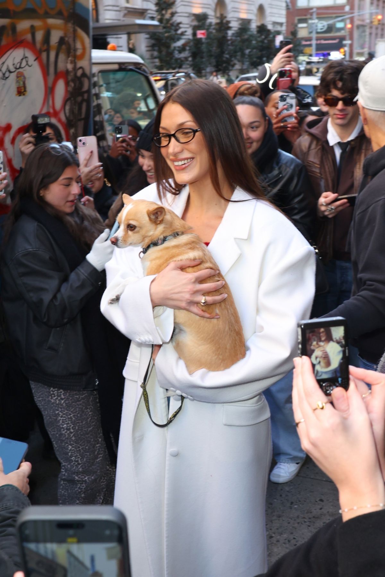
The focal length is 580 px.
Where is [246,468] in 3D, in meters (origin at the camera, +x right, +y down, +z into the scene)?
(0.20, 0.65, 2.08)

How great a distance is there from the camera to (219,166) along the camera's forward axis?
86.1 inches

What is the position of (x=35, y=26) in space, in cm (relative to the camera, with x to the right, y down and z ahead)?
(-114, -190, 418)

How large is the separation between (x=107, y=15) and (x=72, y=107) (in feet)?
87.0

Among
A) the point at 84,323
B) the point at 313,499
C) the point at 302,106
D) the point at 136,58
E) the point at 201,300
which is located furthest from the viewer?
the point at 136,58

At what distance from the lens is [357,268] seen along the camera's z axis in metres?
2.68

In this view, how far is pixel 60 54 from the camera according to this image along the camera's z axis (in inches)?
179

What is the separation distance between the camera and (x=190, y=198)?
2385mm

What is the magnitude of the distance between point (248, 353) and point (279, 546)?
6.04 ft

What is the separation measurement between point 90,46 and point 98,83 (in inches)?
89.9

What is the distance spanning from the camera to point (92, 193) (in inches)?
184

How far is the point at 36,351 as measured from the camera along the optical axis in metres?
3.03

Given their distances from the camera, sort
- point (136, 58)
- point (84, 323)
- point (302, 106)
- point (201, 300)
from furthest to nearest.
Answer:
point (136, 58) → point (302, 106) → point (84, 323) → point (201, 300)

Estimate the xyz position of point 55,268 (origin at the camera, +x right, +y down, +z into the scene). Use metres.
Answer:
(-0.71, -0.10, 2.99)

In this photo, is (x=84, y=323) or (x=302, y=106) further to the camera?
(x=302, y=106)

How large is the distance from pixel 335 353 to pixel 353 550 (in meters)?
0.43

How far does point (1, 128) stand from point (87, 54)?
134cm

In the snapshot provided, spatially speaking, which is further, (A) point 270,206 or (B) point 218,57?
(B) point 218,57

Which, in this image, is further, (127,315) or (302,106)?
(302,106)

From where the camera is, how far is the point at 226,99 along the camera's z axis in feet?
7.01

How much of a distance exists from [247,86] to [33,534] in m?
4.93

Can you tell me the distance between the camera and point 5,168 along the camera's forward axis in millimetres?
4027

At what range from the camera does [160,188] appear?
2.44 m
